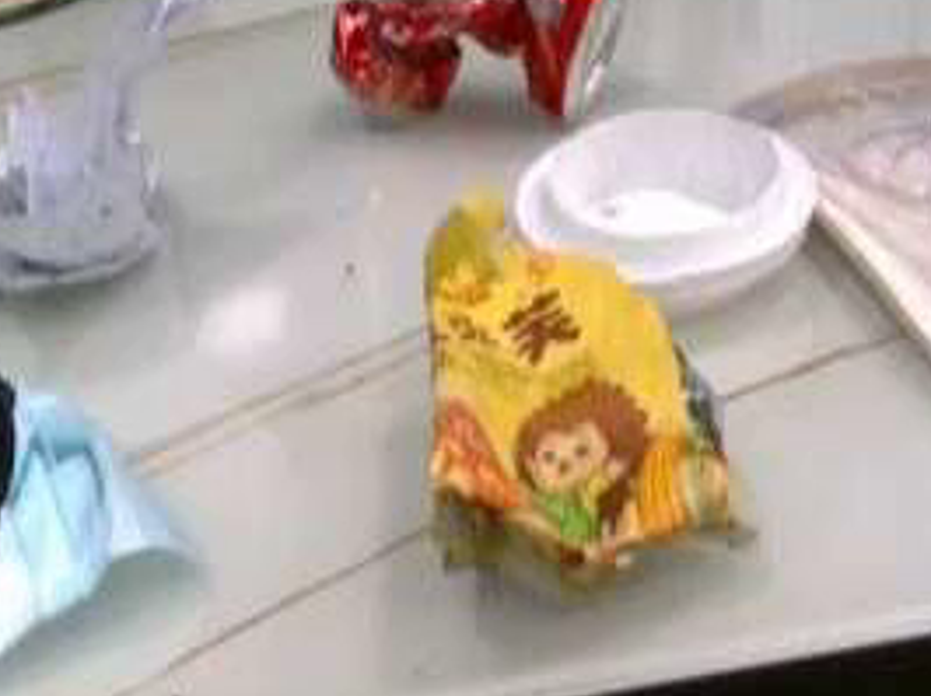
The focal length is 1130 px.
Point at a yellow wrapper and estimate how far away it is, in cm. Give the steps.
Location: (575, 428)
Endpoints: (430, 386), (703, 381)
Size in the image = √((703 − 430)² + (386 − 381)²) = 273 px
Physical size ≈ 6.8 cm
Depth = focal length × physical size / size in the image = 1130 × 6.8 / 273 = 28.1 cm
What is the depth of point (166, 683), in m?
0.269
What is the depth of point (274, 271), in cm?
41.5
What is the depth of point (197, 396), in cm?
36.0
